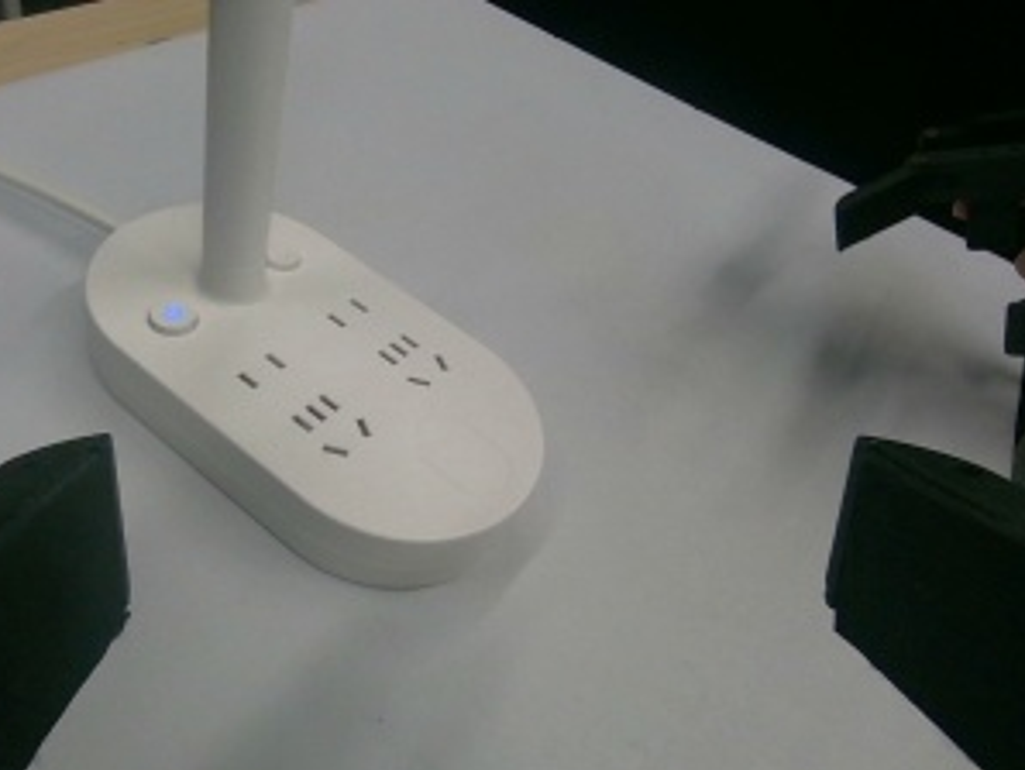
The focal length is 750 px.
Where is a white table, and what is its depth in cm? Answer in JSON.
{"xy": [713, 207], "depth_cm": 45.3}
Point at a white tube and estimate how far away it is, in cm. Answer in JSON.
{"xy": [245, 142], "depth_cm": 21.9}
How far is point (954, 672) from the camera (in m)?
0.073
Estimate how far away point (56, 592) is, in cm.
7.4
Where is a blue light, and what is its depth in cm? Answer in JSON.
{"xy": [177, 317], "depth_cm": 24.9}
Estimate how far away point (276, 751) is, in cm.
20.0
